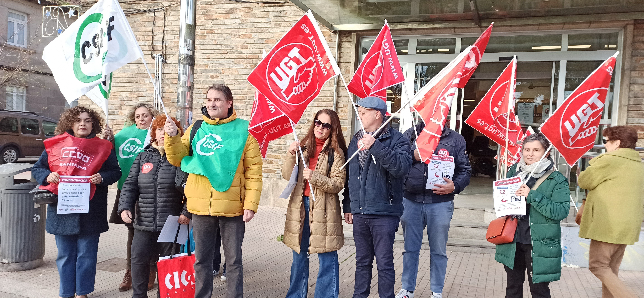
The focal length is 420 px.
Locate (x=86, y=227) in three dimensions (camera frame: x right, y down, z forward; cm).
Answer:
(-219, 73, 387)

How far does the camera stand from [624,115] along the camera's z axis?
24.6 feet

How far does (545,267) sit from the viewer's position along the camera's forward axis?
10.6 feet

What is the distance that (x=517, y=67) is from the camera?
9188 mm

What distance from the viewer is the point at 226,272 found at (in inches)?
154

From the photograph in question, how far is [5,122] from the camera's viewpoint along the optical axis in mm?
15422

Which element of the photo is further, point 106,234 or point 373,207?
point 106,234

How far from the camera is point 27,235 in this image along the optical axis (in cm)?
480

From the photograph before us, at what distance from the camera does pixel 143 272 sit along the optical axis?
148 inches

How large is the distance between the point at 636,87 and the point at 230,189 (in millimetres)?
7605

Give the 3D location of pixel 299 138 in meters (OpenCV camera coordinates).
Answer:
(-0.50, -0.24, 9.21)

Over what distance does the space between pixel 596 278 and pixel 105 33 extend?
642 centimetres

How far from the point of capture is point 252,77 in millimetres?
3600

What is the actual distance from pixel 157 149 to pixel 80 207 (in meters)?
0.87

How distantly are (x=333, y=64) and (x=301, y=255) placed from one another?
1.79 metres

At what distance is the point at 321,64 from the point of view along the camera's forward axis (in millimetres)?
3824

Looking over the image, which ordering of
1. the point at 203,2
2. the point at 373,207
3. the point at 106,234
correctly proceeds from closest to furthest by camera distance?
the point at 373,207 → the point at 106,234 → the point at 203,2

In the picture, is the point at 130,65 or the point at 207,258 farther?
the point at 130,65

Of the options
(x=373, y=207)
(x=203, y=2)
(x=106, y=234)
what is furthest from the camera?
(x=203, y=2)

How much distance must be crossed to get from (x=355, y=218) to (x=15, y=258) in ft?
13.1

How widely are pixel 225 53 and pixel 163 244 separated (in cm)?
648

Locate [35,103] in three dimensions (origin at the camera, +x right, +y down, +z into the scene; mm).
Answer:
(-15867, -2506, 23047)

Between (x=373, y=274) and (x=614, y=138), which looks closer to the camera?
(x=614, y=138)
